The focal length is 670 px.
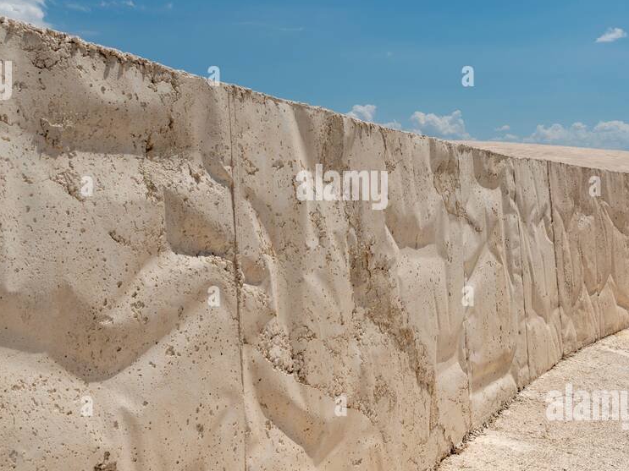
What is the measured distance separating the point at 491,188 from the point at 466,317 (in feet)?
3.42

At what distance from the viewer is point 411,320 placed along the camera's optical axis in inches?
132

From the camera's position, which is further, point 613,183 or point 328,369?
point 613,183

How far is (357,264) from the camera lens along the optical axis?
3.00 meters

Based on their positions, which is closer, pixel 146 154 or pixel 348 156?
pixel 146 154

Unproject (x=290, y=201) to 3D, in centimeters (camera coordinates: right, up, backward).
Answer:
(-9, 13, -263)

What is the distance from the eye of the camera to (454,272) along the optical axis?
3889mm

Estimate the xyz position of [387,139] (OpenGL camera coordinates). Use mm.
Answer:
(362, 473, -3314)

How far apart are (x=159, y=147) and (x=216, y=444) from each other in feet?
3.16

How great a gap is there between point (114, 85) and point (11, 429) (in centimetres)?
97

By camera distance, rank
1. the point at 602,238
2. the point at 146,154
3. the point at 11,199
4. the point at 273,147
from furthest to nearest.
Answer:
the point at 602,238 → the point at 273,147 → the point at 146,154 → the point at 11,199

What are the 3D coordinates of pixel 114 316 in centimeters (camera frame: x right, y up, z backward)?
(-56, -23, -191)

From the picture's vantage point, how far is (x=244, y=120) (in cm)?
244

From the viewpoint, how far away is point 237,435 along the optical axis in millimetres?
2268

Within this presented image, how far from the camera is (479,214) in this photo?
14.2ft

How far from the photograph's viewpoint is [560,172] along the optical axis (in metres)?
5.89

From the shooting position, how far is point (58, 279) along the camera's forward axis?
178cm

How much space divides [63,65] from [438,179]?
2.39 m

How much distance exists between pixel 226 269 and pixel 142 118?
0.56 metres

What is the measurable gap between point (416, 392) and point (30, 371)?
211 centimetres

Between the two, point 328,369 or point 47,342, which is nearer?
point 47,342

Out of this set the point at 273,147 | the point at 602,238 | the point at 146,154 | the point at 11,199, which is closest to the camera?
the point at 11,199

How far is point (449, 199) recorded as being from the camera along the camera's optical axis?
12.8 feet
